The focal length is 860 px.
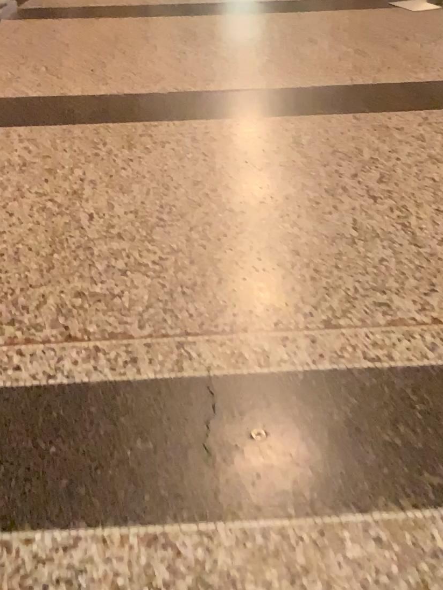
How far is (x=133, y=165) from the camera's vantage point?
3.56 m

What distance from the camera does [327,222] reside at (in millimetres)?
2963

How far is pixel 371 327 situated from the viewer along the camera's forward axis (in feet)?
7.76

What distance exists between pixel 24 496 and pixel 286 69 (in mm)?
3403

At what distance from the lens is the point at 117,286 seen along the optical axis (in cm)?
265

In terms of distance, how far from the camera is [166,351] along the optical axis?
2.33 metres

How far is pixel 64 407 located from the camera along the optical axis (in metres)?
2.13

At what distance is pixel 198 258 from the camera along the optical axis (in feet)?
9.13

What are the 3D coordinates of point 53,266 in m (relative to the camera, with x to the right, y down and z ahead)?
(-0.54, -0.09, 2.79)

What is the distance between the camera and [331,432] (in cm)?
198

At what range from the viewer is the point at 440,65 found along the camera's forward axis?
4683mm

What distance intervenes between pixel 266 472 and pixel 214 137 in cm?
222

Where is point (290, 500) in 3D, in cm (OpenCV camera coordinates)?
(14, 42, 181)

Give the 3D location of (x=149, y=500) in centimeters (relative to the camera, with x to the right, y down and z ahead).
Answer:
(-15, 43, 185)
